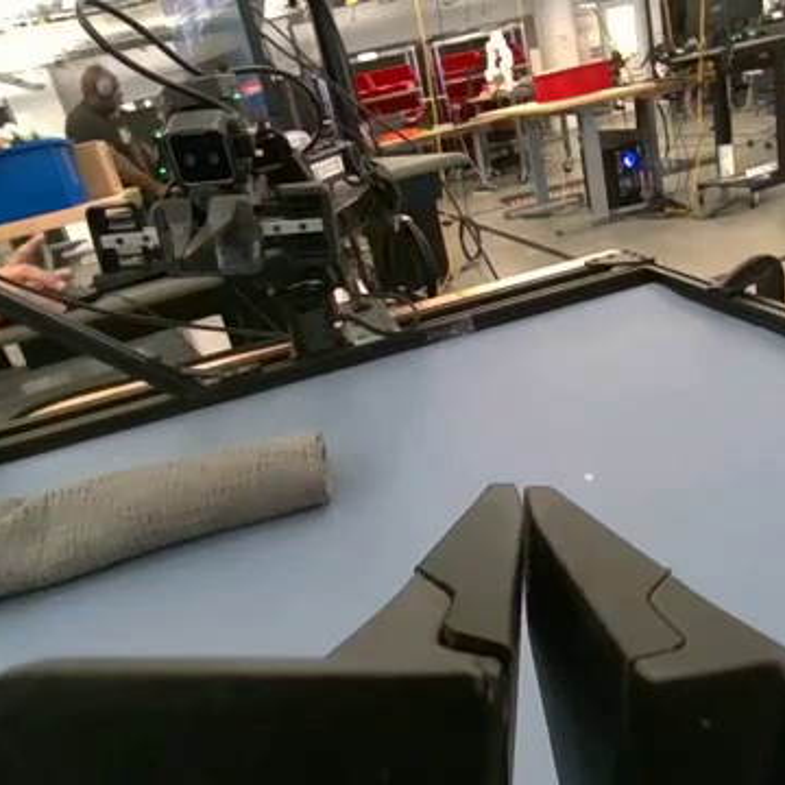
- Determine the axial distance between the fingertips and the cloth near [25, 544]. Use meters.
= 0.263
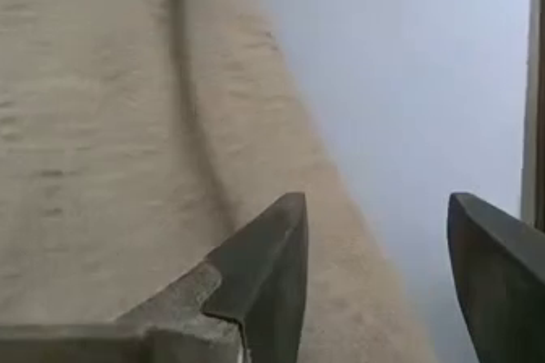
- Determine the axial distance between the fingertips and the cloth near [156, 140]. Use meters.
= 0.060
